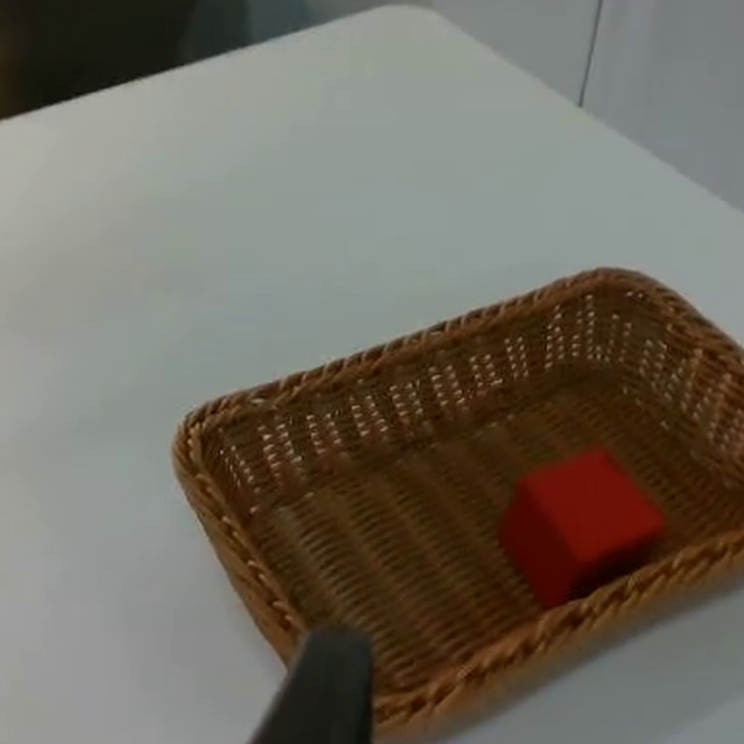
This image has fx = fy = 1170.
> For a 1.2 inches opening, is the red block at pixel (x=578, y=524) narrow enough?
Nope.
